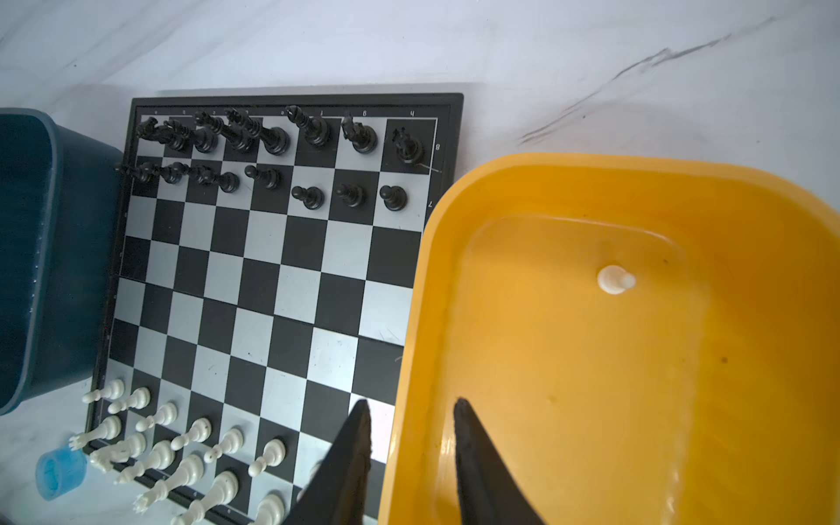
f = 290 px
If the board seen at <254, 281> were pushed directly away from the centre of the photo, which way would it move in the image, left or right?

left

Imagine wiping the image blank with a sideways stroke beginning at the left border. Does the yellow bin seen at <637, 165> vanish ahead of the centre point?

no

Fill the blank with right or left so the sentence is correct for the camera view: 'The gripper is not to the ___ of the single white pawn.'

right

